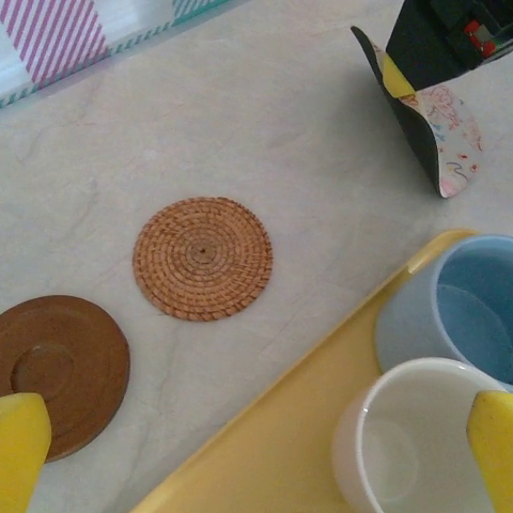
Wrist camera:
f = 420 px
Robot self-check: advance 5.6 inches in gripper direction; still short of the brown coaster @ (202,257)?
Yes
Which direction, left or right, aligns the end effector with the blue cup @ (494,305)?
Right, as far as I can tell.
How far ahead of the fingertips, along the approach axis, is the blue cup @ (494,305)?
7.2 inches more.
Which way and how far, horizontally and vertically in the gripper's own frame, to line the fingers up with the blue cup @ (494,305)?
The in-plane displacement from the gripper axis to the blue cup @ (494,305) amounts to 6.7 inches right and 3.4 inches down.
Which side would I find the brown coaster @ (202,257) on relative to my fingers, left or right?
For the brown coaster @ (202,257), it's left.
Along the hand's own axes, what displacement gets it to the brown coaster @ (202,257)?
Move the gripper 1.6 inches left, 2.7 inches down and 8.8 inches forward.
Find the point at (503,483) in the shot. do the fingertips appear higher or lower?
In the shot, the fingertips appear higher than the point at (503,483).
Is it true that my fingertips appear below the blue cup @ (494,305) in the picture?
Yes.
